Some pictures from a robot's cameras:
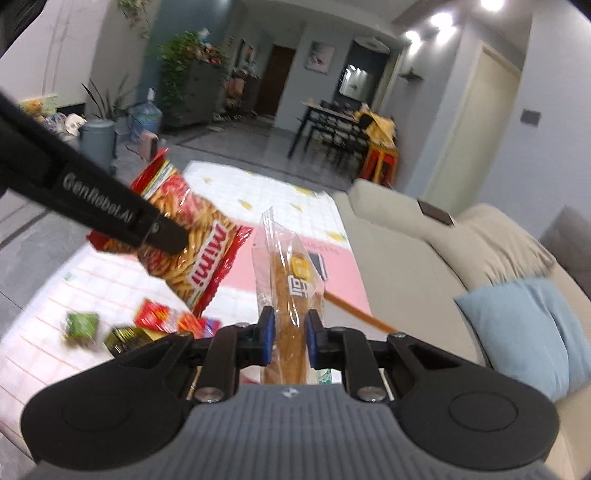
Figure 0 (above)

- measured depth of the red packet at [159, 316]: 39.5 centimeters
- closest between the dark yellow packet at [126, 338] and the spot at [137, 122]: the dark yellow packet at [126, 338]
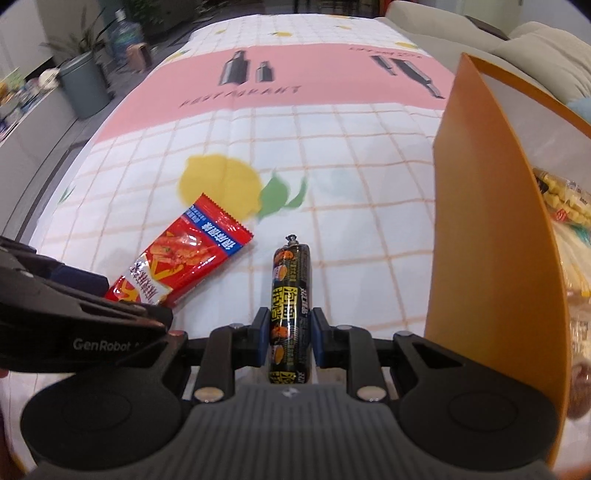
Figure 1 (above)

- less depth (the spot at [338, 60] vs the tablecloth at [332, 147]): the tablecloth at [332, 147]
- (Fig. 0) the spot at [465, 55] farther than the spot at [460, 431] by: 171.2 centimeters
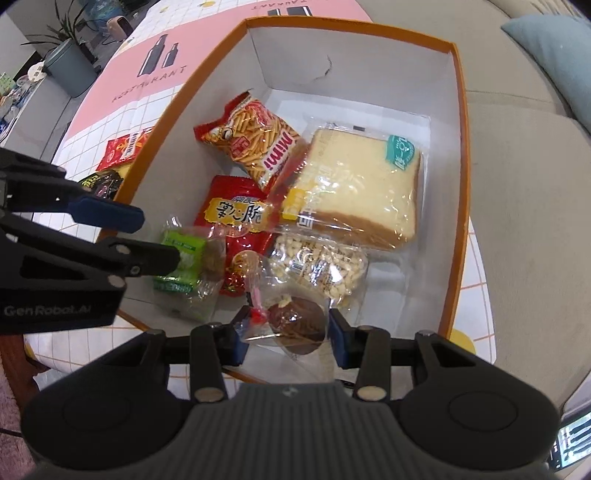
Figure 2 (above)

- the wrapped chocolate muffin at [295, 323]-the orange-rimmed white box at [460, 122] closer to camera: the wrapped chocolate muffin
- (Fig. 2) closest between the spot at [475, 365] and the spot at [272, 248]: the spot at [475, 365]
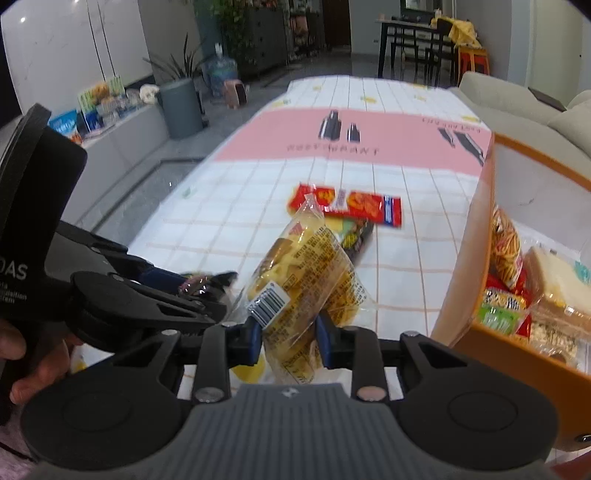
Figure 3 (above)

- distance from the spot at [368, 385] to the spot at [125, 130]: 180.8 centimeters
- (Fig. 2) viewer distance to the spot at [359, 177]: 21.3 centimeters
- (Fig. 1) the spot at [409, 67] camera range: 39.4 centimeters
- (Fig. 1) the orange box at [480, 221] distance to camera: 11.7 centimeters
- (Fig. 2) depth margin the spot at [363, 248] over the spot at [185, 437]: 16.9 centimeters
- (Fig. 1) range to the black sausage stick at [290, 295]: 13.6 centimeters
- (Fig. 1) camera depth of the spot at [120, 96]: 129.3 centimeters
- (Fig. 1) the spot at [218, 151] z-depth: 25.5 centimeters
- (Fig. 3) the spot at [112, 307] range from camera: 8.9 centimeters
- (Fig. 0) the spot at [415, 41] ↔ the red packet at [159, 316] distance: 444.2 centimeters
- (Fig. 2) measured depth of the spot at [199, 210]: 25.3 centimeters
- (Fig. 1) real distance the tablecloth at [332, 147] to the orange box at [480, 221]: 17.1 centimeters
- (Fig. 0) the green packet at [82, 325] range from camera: 30.3 centimeters
